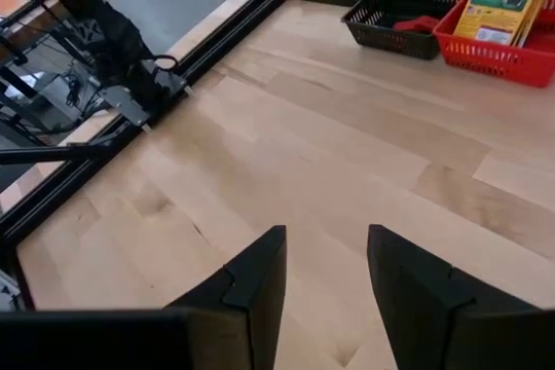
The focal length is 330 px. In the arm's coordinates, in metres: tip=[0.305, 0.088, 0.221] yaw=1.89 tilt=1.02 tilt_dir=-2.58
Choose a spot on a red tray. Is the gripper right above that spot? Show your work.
Red tray: at (530, 65)
Where the gripper would land: (409, 350)
Error right in the picture ~ 0.188 m
Error up in the picture ~ 0.280 m
Picture right, in the arm's axes = (cos(yaw), sin(yaw)) = (cos(1.89), sin(1.89)) = (-0.314, 0.949)
Picture up, in the arm's axes = (-sin(yaw), cos(yaw)) = (-0.949, -0.314)
Move = error right * picture right + error up * picture up = 0.188 * (-0.314, 0.949) + 0.280 * (-0.949, -0.314) = (-0.325, 0.090) m
Goal = tip + move = (0.305, 0.088) + (-0.325, 0.090) = (-0.020, 0.178) m
Distance to move = sqrt((-0.325)**2 + 0.090**2) = 0.337 m
Lined up (within 0.02 m)? 0.337 >= 0.02, so no
